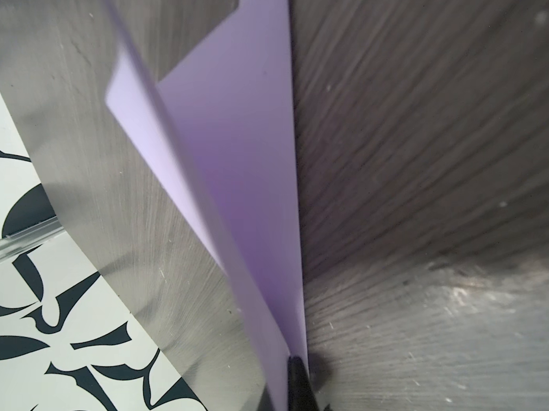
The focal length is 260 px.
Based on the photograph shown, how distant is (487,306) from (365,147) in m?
0.054

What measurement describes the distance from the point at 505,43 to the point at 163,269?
11.24 inches

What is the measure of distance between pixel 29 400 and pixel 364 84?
810 mm

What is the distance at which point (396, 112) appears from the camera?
0.064m

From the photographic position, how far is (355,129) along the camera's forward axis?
0.241ft

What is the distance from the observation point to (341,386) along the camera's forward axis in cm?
14.3

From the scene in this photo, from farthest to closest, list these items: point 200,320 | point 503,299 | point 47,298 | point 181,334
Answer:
point 47,298 > point 181,334 > point 200,320 > point 503,299

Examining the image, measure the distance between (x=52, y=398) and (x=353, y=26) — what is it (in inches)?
31.74

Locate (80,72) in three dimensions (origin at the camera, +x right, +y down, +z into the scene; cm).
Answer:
(-12.2, -7.9, 17.9)

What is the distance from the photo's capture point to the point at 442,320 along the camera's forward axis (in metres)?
0.081

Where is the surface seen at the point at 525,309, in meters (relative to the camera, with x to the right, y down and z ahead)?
(0.065, 0.025, 0.063)

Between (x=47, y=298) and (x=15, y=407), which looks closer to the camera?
(x=15, y=407)

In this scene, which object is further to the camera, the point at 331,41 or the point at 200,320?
the point at 200,320

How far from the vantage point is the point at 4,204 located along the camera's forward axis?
22.40 inches

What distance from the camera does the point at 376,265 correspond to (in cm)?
8.9

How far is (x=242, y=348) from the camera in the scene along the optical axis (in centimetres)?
22.4

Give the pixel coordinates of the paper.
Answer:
[240,164]

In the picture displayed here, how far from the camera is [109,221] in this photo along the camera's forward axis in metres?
0.319
